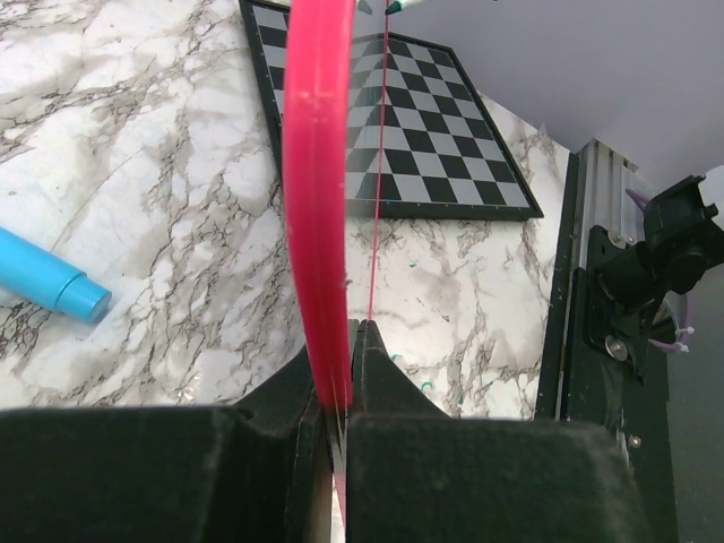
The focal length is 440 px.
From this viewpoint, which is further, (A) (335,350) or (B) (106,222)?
(B) (106,222)

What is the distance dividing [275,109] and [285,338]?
0.236 metres

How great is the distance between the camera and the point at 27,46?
15.38 inches

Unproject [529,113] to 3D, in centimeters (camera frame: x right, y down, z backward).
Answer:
(27.2, -27.0, -72.7)

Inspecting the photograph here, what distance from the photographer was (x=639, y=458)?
0.419 m

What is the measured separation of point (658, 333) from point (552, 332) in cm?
17.4

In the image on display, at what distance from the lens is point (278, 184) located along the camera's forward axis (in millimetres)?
420

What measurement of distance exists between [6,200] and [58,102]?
0.111 metres

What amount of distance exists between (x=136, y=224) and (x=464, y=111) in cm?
43.1

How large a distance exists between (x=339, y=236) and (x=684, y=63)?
0.756m

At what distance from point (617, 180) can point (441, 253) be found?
410 mm

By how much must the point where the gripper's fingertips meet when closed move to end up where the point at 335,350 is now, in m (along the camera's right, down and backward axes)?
(0.001, -0.007, 0.076)

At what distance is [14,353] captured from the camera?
0.270 meters

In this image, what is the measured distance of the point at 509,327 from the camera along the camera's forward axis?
1.455 feet

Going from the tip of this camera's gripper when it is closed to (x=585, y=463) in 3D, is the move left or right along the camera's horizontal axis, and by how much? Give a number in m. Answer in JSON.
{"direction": "right", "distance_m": 0.022}

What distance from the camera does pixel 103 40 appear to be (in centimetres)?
42.9

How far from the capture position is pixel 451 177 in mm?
497

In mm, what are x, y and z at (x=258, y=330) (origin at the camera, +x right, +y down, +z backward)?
(-82, 41, -339)

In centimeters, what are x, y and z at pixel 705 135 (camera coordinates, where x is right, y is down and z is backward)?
(51.0, -21.2, -65.6)

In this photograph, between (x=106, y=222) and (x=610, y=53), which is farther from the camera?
(x=610, y=53)

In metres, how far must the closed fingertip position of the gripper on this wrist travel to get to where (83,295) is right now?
0.215

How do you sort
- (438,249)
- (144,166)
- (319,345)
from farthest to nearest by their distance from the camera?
1. (438,249)
2. (144,166)
3. (319,345)

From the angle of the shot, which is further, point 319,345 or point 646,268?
point 646,268

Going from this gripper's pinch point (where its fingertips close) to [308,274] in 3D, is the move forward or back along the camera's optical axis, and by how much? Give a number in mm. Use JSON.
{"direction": "back", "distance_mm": 87}

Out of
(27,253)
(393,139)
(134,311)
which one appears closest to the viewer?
(27,253)

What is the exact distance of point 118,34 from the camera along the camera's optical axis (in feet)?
1.446

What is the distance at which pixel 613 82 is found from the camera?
65.0cm
